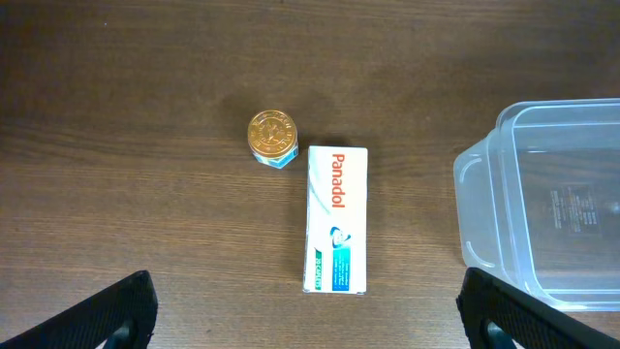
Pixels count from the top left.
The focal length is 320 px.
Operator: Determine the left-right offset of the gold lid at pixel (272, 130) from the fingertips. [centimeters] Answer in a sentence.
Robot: To line the gripper up with the gold lid at pixel (272, 130), it needs to move 3.0 centimeters left.
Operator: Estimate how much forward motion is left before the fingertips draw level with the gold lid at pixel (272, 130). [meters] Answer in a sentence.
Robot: The gold lid at pixel (272, 130) lies ahead of the gripper tips, along the gripper axis, by 0.171 meters.
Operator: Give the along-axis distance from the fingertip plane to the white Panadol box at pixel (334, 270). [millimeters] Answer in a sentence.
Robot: Along the tool axis, the white Panadol box at pixel (334, 270) sits beyond the tool tip by 122 millimeters.
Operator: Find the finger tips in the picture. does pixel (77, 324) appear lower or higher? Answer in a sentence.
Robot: In the picture, pixel (77, 324) appears lower than the finger tips.
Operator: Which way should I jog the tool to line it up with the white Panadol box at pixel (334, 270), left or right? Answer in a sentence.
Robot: To grasp the white Panadol box at pixel (334, 270), the jaws have to slide right.
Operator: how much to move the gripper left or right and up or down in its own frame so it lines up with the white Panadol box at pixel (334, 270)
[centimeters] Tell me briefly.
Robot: It's 1.9 centimeters right and 10.7 centimeters down.
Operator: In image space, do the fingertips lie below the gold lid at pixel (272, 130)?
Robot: Yes.
